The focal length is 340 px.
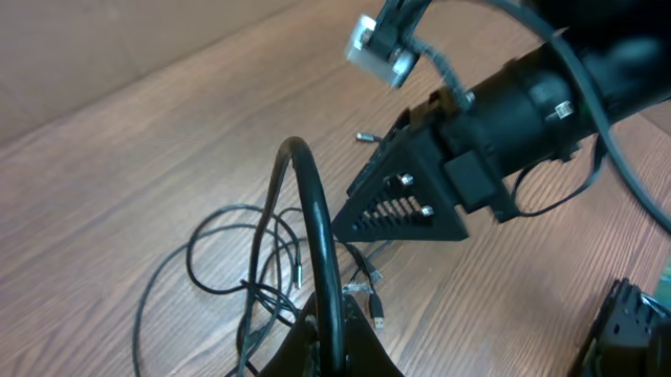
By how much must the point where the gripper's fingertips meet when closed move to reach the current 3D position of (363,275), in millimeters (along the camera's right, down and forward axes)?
(37, 85, 370)

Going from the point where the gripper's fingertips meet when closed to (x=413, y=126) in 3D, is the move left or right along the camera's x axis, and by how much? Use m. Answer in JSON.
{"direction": "right", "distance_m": 0.042}

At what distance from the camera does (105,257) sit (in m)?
0.414

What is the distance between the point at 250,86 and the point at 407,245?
0.359 meters

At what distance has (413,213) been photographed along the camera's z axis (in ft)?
0.654

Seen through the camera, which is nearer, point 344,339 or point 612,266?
point 344,339

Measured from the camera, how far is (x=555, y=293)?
20.05 inches

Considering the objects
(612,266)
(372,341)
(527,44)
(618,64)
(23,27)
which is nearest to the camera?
(372,341)

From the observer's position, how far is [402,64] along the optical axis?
18.3 centimetres

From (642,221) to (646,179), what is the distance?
10.3 centimetres

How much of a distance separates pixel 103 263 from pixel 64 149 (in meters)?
0.177

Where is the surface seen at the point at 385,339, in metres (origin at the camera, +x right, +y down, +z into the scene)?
(0.062, 0.194, 0.436)

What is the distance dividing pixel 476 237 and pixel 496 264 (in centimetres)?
4.8

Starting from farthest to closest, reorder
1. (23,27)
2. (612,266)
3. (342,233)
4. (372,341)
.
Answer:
(612,266) > (23,27) > (342,233) > (372,341)

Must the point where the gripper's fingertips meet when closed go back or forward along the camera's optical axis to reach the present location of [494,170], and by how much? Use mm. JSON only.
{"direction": "forward", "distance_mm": 69}

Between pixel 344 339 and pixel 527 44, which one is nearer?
pixel 344 339

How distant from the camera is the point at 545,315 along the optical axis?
0.492 metres

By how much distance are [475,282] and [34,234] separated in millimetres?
581

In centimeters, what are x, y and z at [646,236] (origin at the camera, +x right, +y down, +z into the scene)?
(54.2, 8.3, 59.0)

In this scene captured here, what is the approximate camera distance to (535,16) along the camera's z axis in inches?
6.65

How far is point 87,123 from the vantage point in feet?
1.587

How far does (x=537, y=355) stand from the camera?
46.5cm

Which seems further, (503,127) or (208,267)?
(208,267)

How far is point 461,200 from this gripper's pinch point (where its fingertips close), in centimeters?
10.7

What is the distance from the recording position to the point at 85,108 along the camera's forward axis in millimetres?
493

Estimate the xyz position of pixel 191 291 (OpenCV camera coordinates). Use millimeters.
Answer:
(-178, 126, 416)

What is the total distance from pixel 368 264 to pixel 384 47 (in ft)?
1.128
